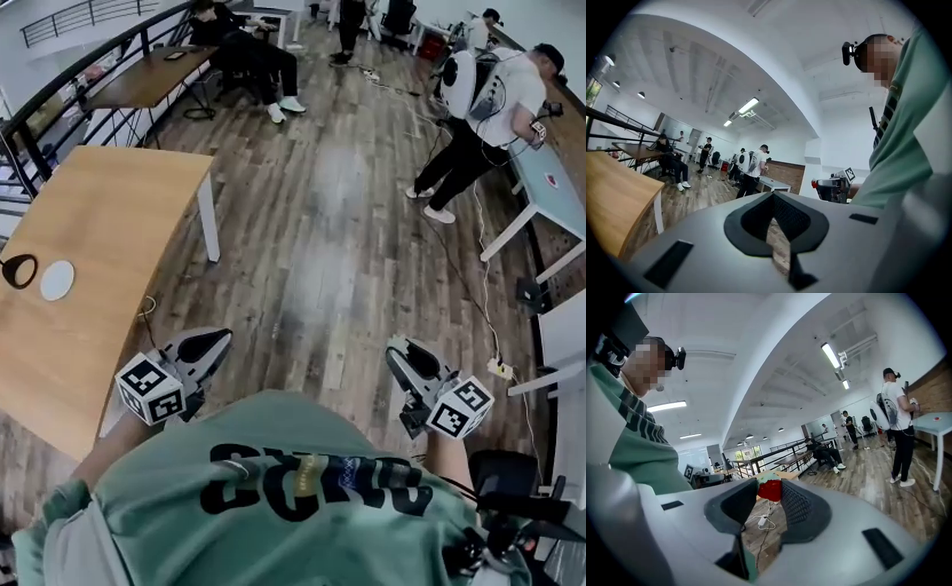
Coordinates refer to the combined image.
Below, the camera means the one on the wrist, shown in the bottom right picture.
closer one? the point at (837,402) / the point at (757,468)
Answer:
point at (757,468)
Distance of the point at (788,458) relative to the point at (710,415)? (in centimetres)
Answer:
469
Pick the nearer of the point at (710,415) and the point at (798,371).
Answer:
point at (798,371)
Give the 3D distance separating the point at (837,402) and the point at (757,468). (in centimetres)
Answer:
647
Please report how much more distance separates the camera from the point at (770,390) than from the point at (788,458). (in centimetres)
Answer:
149
